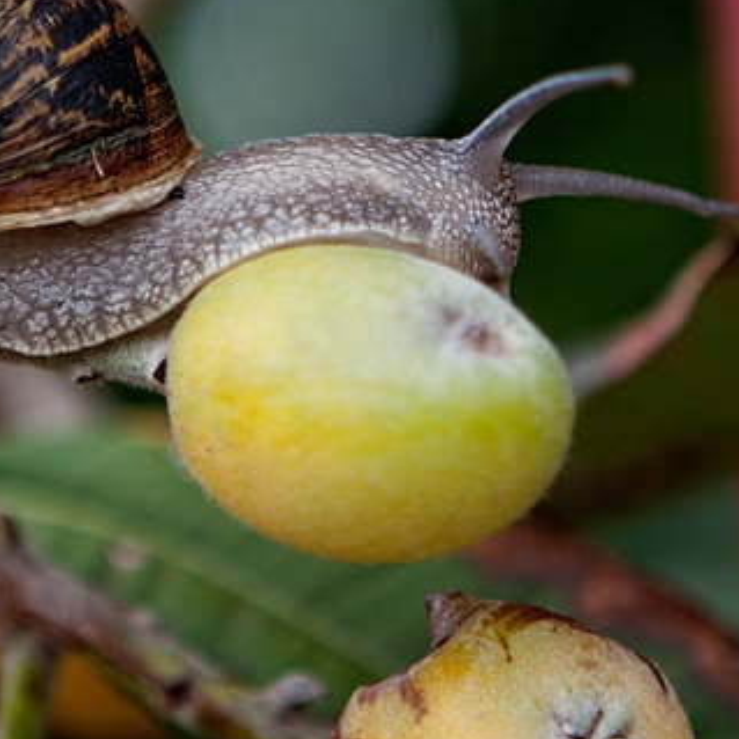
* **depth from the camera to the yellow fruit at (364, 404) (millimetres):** 131
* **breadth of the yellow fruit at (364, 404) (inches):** 0.8
